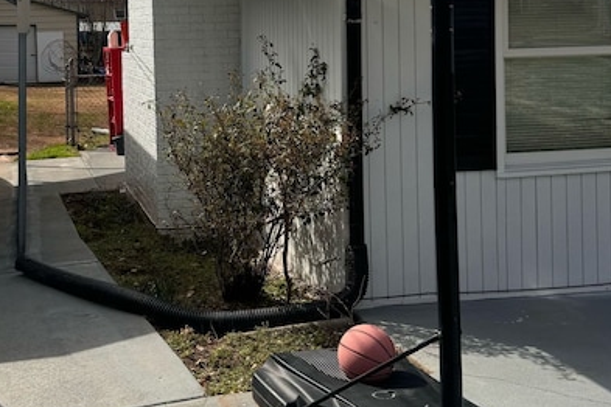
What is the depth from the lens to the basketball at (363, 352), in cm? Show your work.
Opposite edges: (336, 353), (397, 353)
Physical span across the line of sight ≈ 28.8 cm
Apparent span = 397 - 336 = 61 px
Focal length ≈ 980 px
Distance = focal length * physical span / apparent span = 980 * 28.8 / 61 = 462.7 cm
